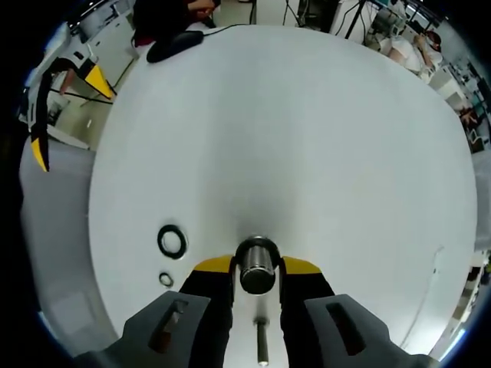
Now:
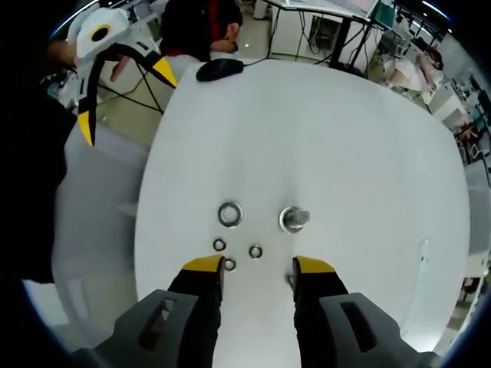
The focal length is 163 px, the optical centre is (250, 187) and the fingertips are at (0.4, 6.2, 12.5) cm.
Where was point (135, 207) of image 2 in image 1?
[89, 224]
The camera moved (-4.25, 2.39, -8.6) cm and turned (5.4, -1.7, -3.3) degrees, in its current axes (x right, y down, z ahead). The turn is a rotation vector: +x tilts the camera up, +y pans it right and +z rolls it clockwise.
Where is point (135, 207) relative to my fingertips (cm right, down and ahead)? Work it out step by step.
Same point in image 1: (89, 224)
Lens distortion: too large to triangulate
Depth by eye: about 24.8 cm
Right of the camera: about -21.6 cm
Down from the camera: about 3.7 cm
From the fingertips = (right, down, depth) - fingertips = (-21.6, 3.7, 24.8) - (0.4, 6.2, 12.5) = (-22.0, -2.5, 12.3) cm
Would closing now pinch that exact spot? no
